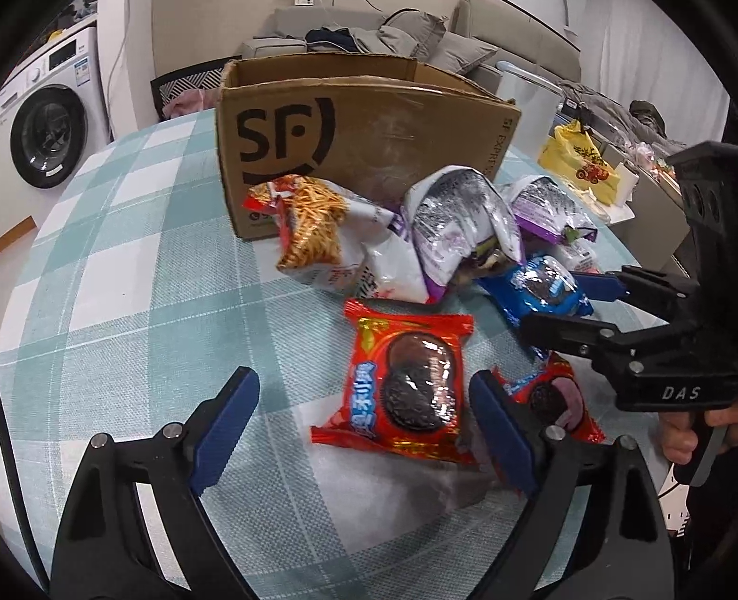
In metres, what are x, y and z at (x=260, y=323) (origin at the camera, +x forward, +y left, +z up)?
(0.181, 0.071, -0.015)

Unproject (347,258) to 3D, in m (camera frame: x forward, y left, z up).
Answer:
(0.160, 0.012, 0.023)

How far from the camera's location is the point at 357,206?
0.492ft

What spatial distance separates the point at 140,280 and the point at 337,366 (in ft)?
0.59

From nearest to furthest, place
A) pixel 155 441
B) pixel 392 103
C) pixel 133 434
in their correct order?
pixel 155 441 → pixel 133 434 → pixel 392 103

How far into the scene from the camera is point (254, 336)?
6.89 inches

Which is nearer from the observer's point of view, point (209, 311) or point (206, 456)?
point (206, 456)

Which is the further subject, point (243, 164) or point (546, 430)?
point (243, 164)

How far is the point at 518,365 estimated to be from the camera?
0.599 feet

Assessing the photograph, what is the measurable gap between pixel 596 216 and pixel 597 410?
0.36 metres

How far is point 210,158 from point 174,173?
0.172 ft

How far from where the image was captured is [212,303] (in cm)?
18.4

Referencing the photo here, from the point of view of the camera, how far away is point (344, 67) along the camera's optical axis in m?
0.28

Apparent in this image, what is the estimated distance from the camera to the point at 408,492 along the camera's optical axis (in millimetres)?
131

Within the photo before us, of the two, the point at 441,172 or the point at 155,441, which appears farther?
the point at 441,172

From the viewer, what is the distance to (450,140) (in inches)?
8.09

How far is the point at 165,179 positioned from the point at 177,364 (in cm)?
25.5

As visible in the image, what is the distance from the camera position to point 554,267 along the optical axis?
0.19 metres

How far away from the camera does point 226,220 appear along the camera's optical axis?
0.770ft

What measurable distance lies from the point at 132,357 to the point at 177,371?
0.04 m

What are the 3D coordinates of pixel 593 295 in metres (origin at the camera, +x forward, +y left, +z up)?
(0.191, -0.189, 0.002)

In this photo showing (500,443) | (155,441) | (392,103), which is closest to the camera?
(155,441)

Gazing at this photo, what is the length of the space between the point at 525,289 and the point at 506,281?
0.02m
